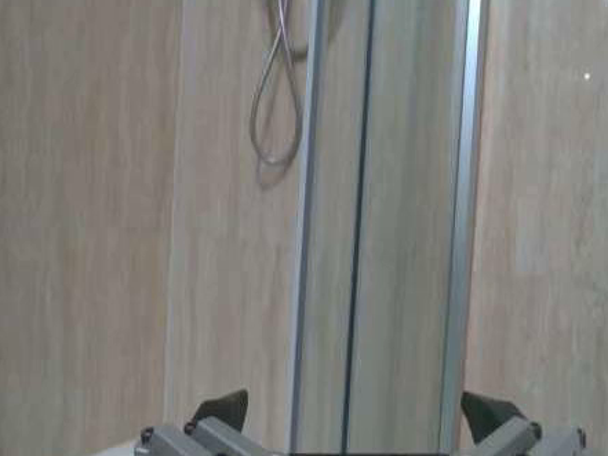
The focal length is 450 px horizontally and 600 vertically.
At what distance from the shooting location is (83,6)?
2.979 feet

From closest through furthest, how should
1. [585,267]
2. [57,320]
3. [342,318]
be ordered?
[342,318] → [585,267] → [57,320]

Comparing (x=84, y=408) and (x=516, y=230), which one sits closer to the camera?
(x=516, y=230)

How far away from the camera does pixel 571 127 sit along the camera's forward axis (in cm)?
64.9

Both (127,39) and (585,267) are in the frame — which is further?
(127,39)

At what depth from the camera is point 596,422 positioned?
24.13 inches

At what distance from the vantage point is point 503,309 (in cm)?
68.6

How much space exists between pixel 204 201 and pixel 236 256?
0.428 ft

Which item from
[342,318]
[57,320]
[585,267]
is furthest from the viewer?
[57,320]

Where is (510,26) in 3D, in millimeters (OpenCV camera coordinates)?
(332, -241, 701)

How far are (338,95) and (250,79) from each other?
1.660 feet

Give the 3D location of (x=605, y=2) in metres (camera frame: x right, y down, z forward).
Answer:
(0.444, -0.249, 0.633)

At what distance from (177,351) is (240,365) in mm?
184

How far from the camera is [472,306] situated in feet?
2.361

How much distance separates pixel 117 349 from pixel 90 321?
0.080 metres

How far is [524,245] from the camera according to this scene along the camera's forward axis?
0.675 meters

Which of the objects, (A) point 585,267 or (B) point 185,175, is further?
(B) point 185,175

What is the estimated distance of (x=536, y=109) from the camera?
0.676 m

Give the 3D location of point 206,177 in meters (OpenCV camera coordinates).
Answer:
(-0.217, -0.085, 1.028)

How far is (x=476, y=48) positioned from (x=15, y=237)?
832 millimetres

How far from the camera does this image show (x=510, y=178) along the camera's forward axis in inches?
27.20

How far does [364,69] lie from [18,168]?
2.161ft

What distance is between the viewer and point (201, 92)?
104.6cm
